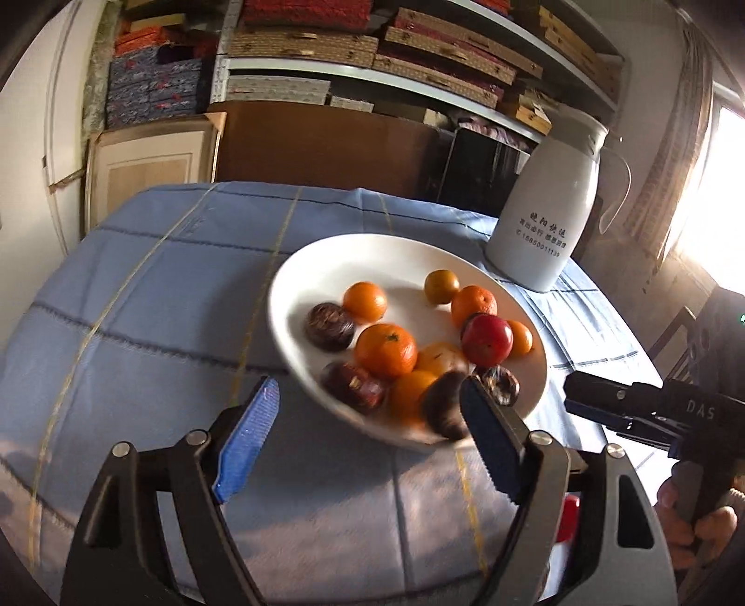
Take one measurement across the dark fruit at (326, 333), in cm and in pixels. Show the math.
Physical size ≈ 3.7 cm
Opposite edges: (319, 348), (340, 306)
Size in the image = sqrt((340 - 319)^2 + (348 - 306)^2) = 47 px
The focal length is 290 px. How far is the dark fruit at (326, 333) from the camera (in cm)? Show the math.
Depth = focal length * physical size / size in the image = 290 * 3.7 / 47 = 22.8 cm
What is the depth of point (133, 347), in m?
0.176
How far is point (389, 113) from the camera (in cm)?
97.6
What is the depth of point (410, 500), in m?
0.151
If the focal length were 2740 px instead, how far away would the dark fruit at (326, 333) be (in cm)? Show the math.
Depth = focal length * physical size / size in the image = 2740 * 3.7 / 47 = 215.7 cm
